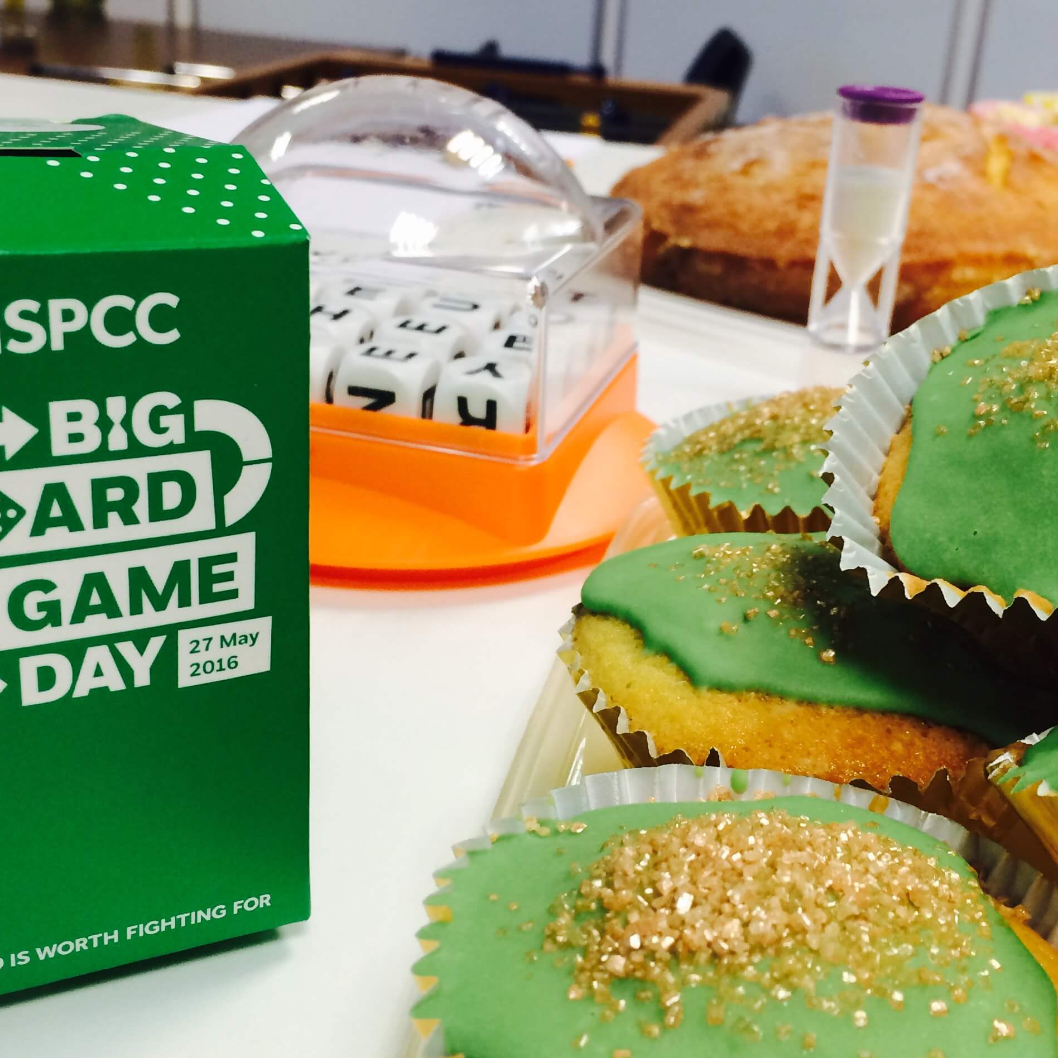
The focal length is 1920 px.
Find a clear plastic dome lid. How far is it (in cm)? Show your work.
Position in the image: (423, 178)
Endpoints: (243, 131), (597, 221)
Apparent size = √((597 - 243)² + (221 - 131)²) = 365 px
Real size ≈ 8.1 cm
Distance = focal length · real size / apparent size = 1920 · 8.1 / 365 = 42.6 cm
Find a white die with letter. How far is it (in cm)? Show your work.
Position in the image: (387, 380)
Endpoints: (335, 377), (438, 381)
Apparent size = √((438 - 335)² + (381 - 377)²) = 103 px
Real size ≈ 2.0 cm
Distance = focal length · real size / apparent size = 1920 · 2.0 / 103 = 37.3 cm
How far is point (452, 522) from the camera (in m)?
0.382
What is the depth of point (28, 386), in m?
0.251
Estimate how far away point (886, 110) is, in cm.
44.2
